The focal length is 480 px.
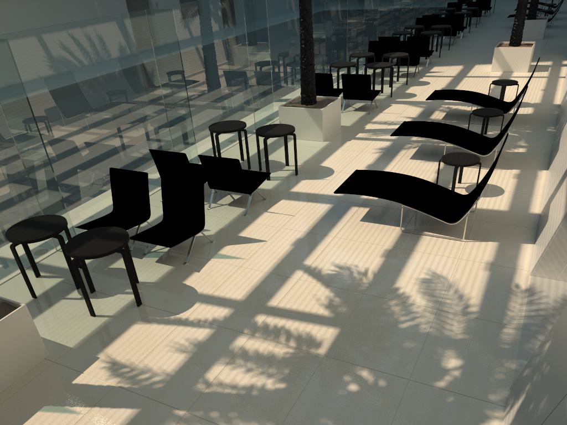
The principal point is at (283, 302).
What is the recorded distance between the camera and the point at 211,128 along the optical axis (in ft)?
28.1

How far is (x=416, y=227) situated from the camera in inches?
262

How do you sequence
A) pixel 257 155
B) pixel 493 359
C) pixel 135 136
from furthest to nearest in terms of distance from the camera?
pixel 257 155 → pixel 135 136 → pixel 493 359

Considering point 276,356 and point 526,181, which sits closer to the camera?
point 276,356

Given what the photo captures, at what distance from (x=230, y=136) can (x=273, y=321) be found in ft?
20.0

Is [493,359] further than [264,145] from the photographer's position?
No

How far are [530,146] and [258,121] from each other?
5.50 meters

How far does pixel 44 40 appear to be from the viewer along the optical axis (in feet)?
19.5

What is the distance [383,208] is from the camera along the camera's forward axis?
7.23m

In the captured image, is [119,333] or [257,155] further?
[257,155]

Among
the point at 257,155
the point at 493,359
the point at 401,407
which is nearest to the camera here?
the point at 401,407

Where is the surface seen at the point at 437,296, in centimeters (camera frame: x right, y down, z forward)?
(170, -6, 532)

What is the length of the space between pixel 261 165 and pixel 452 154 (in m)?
3.31

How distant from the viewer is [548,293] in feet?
17.2

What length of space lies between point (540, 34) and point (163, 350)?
20085mm

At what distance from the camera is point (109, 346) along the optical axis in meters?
4.99

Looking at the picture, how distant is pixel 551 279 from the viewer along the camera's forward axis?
17.9 feet

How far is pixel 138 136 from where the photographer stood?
303 inches

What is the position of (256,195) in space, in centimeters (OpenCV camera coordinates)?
(-45, -177, 795)

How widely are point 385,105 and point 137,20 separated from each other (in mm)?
6768

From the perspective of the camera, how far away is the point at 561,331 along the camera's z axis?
11.1 feet

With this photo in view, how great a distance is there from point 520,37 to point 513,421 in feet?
47.0

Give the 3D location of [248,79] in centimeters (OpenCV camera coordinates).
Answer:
(-74, -465, 1010)
